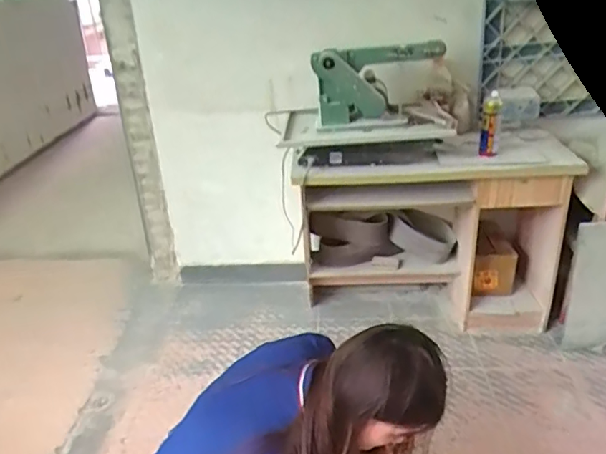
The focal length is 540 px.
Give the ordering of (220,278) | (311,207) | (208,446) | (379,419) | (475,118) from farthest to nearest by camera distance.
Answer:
(220,278) > (475,118) > (311,207) > (208,446) > (379,419)

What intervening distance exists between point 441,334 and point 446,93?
0.982m

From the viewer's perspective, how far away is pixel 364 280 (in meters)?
2.409

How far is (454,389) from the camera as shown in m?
1.922

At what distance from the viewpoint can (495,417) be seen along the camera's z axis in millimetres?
1829

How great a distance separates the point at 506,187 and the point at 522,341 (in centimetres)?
71.5

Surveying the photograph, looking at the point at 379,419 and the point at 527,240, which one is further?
the point at 527,240

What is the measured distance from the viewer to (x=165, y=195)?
2.524 m

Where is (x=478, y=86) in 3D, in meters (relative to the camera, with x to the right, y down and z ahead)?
(0.717, -0.576, 2.192)

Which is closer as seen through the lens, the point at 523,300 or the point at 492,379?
the point at 492,379

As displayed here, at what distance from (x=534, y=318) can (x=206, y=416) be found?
1603 millimetres

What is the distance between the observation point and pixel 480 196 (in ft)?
6.529

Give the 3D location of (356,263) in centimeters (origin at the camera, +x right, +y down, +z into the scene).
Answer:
(23.0, 15.6, 230.7)

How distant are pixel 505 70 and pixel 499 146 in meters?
0.369

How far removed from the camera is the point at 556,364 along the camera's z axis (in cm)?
203.4

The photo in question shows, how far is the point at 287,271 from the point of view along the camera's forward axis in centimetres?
260.3

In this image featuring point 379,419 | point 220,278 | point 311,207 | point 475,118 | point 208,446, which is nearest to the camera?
point 379,419

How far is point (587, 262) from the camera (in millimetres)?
1997

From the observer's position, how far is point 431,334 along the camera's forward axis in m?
2.216

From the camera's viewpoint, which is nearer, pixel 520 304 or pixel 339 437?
pixel 339 437

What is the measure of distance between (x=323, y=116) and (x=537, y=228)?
1.021 m

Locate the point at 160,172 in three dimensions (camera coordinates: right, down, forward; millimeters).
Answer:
(-665, -256, 2507)

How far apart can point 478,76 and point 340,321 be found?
1.186 meters
